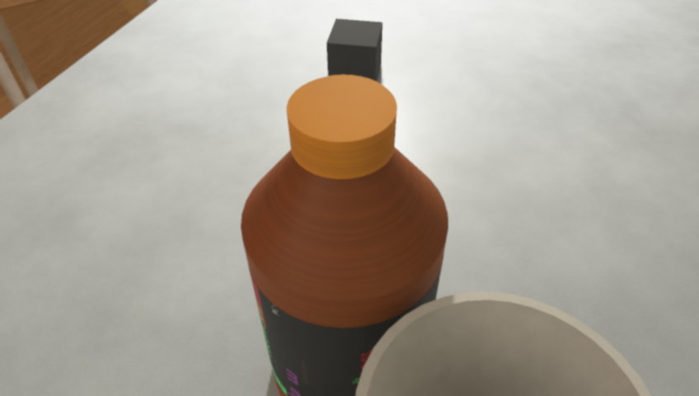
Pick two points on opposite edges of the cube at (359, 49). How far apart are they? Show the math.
Real span ≈ 3.8 cm
Opposite edges: (327, 47), (381, 51)
Span in the image = √((381 - 327)² + (51 - 47)²) = 54 px
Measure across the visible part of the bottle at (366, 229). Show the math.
Real span ≈ 6.4 cm
Opposite edges: (247, 257), (446, 211)
Span in the image = √((446 - 247)² + (257 - 211)²) = 204 px
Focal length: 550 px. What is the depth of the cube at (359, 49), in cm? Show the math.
Distance from the camera = focal length × real span / span in the image = 550 × 3.8 / 54 = 38.7 cm
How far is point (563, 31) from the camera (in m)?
0.45
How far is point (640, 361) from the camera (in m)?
0.25
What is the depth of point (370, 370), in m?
0.15
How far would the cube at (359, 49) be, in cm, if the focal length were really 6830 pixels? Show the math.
Distance from the camera = focal length × real span / span in the image = 6830 × 3.8 / 54 = 480.6 cm
